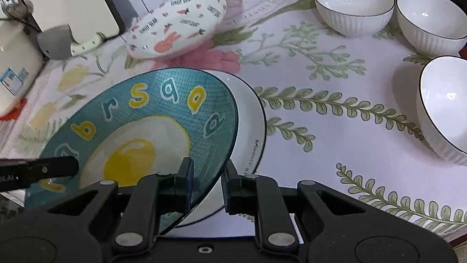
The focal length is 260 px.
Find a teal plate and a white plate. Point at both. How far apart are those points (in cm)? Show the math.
Teal plate: at (108, 136), depth ≈ 22.5 cm
White plate: at (183, 22), depth ≈ 47.7 cm
Difference in the image plane ≈ 19.5 cm
Depth difference = 47.7 - 22.5 = 25.2 cm
Total distance = √(difference in the image plane² + depth difference²) = √(19.5² + 25.2²) = 31.9 cm
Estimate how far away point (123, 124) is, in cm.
23.0
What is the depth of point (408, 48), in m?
0.267
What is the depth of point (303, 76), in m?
0.305
